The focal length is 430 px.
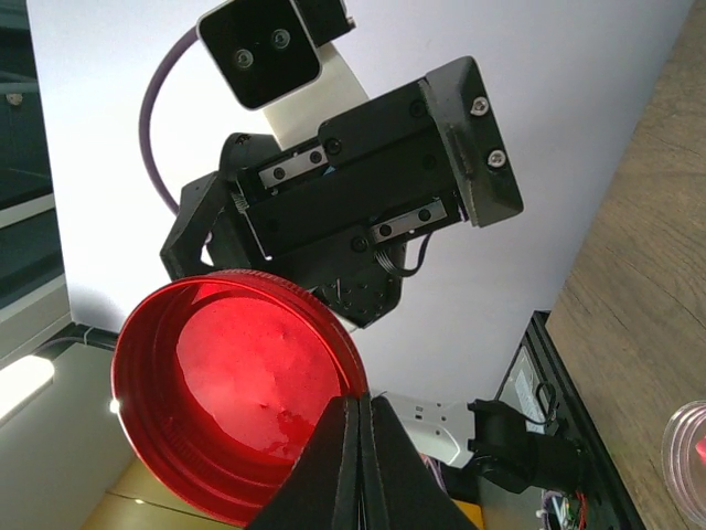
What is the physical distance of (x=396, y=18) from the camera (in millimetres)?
611

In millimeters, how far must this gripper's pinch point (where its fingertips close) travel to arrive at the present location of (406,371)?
813

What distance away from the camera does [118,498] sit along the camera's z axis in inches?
123.64

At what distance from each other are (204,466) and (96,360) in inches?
126.38

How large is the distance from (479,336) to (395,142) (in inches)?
27.26

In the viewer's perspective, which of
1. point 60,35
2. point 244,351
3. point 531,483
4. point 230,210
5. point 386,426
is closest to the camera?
point 386,426

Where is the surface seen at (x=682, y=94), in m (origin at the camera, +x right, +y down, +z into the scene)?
(0.383, -0.197, 0.493)

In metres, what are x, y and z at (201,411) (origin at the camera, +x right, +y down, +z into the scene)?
(-0.042, 0.041, 0.120)

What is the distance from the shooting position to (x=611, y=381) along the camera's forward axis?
1.656ft

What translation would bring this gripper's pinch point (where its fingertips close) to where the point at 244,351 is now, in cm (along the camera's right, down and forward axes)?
(-2.9, -1.2, 1.6)

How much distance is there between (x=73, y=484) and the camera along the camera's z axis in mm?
2794

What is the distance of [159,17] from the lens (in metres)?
0.647

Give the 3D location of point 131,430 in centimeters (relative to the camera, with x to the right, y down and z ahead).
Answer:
(-6.0, 4.5, 11.6)

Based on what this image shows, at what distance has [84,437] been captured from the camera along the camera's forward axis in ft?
9.324

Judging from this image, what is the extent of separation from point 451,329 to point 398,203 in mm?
658

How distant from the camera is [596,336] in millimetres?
557

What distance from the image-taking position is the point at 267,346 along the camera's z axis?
109 mm

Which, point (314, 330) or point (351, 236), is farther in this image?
point (351, 236)

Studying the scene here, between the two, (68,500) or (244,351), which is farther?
(68,500)

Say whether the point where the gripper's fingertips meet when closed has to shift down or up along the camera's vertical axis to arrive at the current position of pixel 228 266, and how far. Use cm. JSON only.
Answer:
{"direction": "up", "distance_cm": 3.4}

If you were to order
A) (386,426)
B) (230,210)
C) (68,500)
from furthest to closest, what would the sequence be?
1. (68,500)
2. (230,210)
3. (386,426)

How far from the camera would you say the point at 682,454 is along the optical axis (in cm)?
24.0

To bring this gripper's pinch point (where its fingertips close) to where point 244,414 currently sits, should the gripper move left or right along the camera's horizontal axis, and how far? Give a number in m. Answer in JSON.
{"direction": "left", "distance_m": 0.030}

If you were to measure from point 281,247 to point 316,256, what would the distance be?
0.019 m

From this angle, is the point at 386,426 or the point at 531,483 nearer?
the point at 386,426

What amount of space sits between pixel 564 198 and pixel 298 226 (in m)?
0.601

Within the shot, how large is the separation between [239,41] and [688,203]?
1.566 feet
